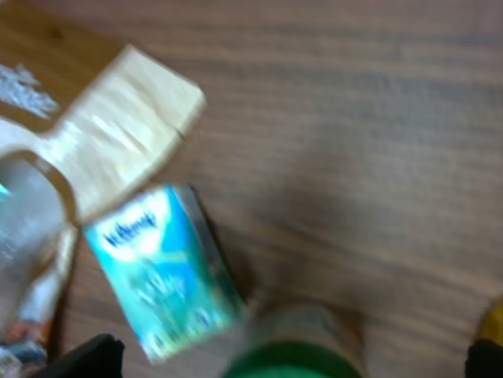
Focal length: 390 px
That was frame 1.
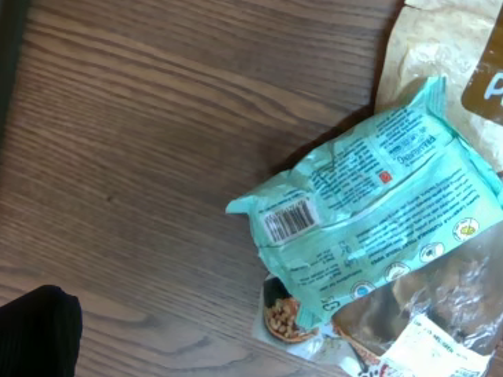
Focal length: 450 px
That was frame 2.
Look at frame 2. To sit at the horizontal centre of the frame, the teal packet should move left.
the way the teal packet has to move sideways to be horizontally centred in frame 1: right.
